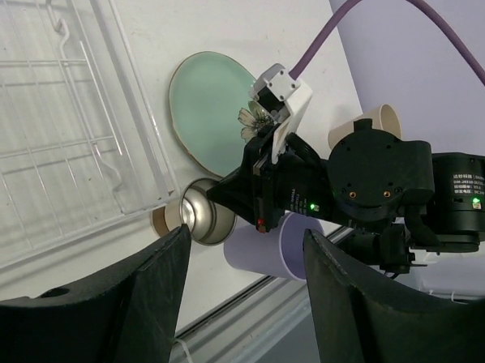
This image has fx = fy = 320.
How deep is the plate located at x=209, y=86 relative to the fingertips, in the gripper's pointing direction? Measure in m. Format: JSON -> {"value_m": 0.351}
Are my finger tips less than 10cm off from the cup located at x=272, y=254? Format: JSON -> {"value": false}
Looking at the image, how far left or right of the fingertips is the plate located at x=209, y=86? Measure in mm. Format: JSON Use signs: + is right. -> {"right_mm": -73}
